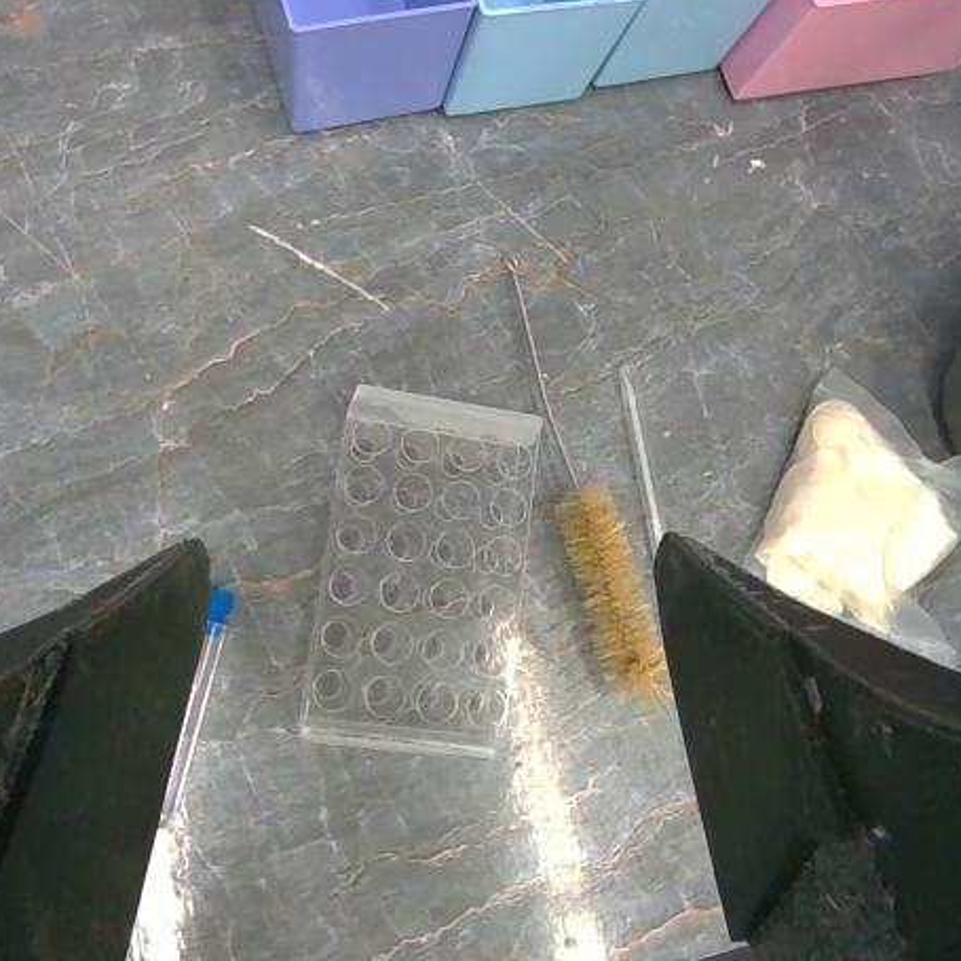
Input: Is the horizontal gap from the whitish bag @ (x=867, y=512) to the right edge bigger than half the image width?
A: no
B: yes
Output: A: no
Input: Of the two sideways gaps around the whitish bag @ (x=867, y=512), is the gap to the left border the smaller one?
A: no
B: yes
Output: A: no
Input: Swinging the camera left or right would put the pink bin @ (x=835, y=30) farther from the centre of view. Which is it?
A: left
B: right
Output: A: left
